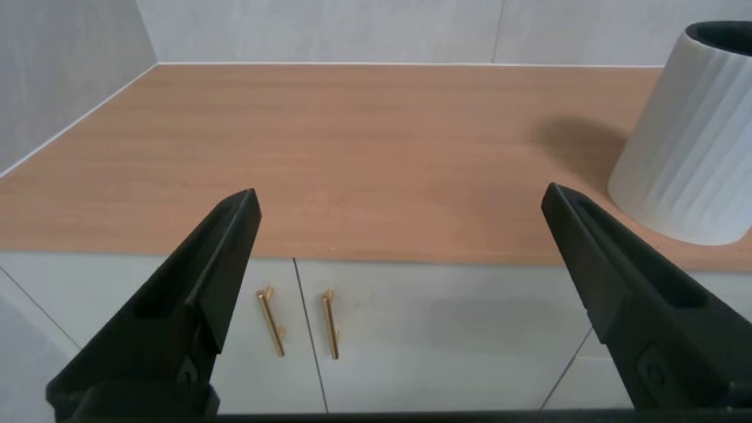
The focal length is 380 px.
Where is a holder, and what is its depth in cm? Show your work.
Location: (693, 129)
Endpoints: (680, 37), (680, 240)
Size in pixels = 240 − 37 = 203 px
True size ≈ 22.7 cm
Depth = focal length × true size / size in pixels = 380 × 22.7 / 203 = 42.5 cm
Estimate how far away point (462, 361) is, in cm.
64.0
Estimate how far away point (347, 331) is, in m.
0.589
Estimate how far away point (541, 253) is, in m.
0.434
